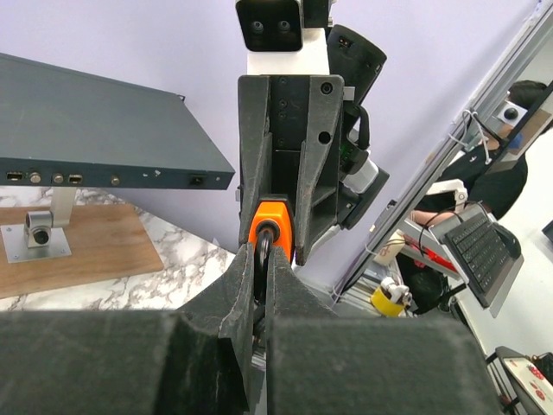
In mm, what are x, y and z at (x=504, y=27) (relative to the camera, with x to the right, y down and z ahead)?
(424, -347, 631)

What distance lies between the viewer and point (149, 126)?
577mm

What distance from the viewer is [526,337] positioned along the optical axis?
2224 millimetres

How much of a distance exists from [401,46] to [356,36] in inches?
18.28

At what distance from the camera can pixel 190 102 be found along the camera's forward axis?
774mm

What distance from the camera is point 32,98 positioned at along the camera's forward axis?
1.589 feet

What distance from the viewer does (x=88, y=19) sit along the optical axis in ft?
2.344

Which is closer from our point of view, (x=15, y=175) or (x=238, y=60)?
(x=15, y=175)

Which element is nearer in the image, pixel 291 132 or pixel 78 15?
pixel 291 132

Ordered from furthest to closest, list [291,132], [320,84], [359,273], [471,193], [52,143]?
[471,193], [359,273], [52,143], [291,132], [320,84]

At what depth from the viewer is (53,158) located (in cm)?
40.7

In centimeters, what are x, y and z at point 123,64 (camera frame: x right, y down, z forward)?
(-34.9, -32.9, 75.1)

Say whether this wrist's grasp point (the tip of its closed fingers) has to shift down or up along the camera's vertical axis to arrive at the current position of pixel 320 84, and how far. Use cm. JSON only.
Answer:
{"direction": "up", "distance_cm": 9.9}

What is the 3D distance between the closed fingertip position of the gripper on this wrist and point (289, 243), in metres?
0.024

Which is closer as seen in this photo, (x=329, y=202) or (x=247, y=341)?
(x=247, y=341)

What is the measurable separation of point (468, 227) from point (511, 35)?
381mm

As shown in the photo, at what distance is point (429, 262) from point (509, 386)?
3.297ft

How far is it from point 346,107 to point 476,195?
49.70 inches

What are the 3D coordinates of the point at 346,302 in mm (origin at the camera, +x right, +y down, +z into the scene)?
(194, 258, 963)

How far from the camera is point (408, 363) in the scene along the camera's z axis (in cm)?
3.2

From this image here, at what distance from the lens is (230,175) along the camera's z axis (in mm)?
592

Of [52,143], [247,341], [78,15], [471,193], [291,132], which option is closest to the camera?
[247,341]

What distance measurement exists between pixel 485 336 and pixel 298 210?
2.980 m

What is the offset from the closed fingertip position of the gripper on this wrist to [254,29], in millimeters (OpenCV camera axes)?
(-10, -139, 72)

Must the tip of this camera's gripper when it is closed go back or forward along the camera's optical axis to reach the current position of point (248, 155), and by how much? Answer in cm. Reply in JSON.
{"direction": "forward", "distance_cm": 6.2}

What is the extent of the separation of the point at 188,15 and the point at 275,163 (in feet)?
1.984

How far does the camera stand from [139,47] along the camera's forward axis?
2.392ft
